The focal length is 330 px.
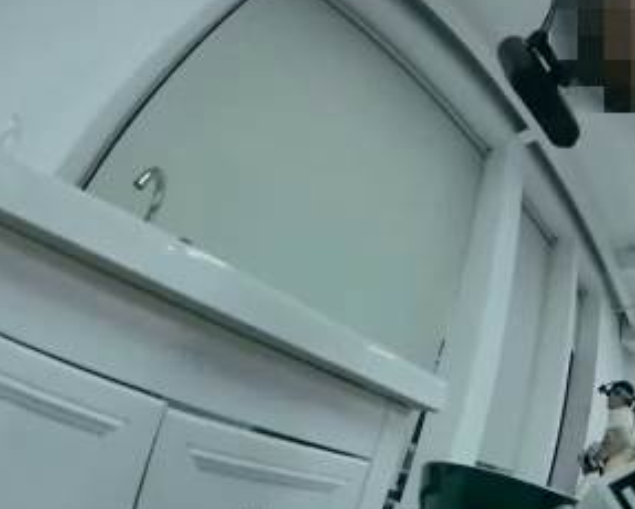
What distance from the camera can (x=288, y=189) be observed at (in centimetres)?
125.2

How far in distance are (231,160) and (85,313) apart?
94.5 cm

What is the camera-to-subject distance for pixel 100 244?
283 mm

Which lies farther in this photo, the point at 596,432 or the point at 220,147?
the point at 596,432

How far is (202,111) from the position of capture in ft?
3.789

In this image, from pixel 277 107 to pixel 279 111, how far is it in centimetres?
2.0

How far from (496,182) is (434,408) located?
6.024ft

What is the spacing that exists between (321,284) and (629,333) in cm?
405.1

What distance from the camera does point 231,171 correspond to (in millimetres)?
1152

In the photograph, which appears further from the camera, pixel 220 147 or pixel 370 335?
pixel 370 335

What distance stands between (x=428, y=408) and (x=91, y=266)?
46.6 centimetres

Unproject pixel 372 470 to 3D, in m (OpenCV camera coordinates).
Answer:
(0.078, 0.304, 0.403)

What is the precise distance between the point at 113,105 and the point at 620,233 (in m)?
3.550

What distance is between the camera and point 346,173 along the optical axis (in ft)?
4.634

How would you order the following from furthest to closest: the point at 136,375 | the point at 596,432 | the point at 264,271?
the point at 596,432 > the point at 264,271 > the point at 136,375

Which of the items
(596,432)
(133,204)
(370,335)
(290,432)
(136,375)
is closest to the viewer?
(136,375)

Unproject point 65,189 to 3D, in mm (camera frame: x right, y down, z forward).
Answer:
(-226, -71, 279)

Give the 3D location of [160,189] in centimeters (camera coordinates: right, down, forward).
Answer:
(-33.6, -15.2, 72.1)

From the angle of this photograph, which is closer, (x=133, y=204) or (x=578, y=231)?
(x=133, y=204)

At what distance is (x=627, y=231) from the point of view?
93.27 inches

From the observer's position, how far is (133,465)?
0.881 ft

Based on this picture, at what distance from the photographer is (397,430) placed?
1.446 ft

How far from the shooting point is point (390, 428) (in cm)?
43.6
